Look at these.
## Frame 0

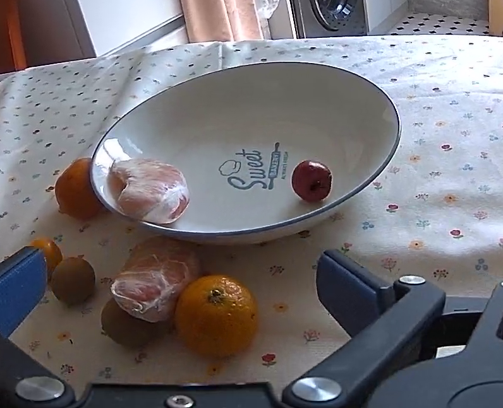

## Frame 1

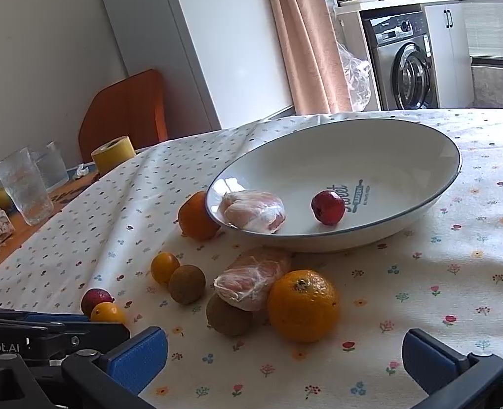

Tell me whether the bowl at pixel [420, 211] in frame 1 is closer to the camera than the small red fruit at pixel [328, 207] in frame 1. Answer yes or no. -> yes
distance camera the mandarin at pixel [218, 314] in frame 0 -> I'd estimate 20.3 cm.
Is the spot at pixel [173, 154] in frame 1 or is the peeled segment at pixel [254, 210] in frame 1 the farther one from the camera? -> The spot at pixel [173, 154] in frame 1 is further.
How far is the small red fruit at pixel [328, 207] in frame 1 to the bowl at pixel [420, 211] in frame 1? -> Around 7.4 cm.
